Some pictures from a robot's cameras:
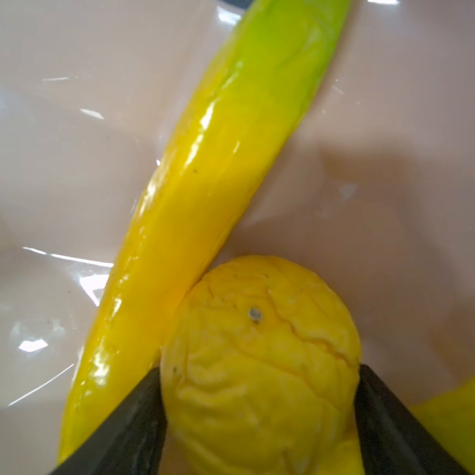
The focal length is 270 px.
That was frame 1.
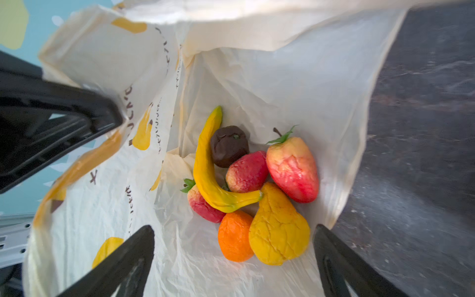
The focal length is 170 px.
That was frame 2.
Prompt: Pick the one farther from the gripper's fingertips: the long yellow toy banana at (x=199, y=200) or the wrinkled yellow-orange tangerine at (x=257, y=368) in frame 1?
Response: The long yellow toy banana.

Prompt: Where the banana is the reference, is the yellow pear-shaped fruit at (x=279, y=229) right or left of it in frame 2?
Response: Right.

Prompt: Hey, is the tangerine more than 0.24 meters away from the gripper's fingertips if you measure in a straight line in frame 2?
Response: No.

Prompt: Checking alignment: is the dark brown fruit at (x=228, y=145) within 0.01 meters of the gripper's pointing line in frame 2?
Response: No.

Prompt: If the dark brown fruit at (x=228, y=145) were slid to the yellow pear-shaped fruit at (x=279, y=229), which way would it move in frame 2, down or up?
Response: Down.

